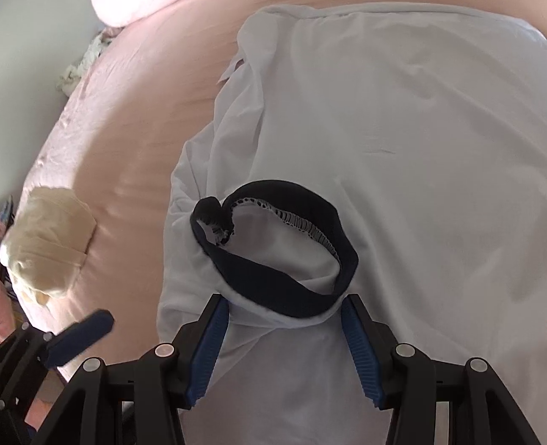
Q1. Quick one: the spot at x=74, y=173 nearer the lens than the spot at x=162, y=246?
[a] No
[b] Yes
A1. [a] No

Q2. What depth would a depth sensor at the camera report for the spot at x=219, y=439?
[a] 0.121 meters
[b] 0.215 meters
[c] 0.068 meters
[d] 0.038 meters
A2. [a] 0.121 meters

Q3. Which is closest to the camera between the spot at x=143, y=104 and the spot at x=368, y=352?
[a] the spot at x=368, y=352
[b] the spot at x=143, y=104
A3. [a] the spot at x=368, y=352

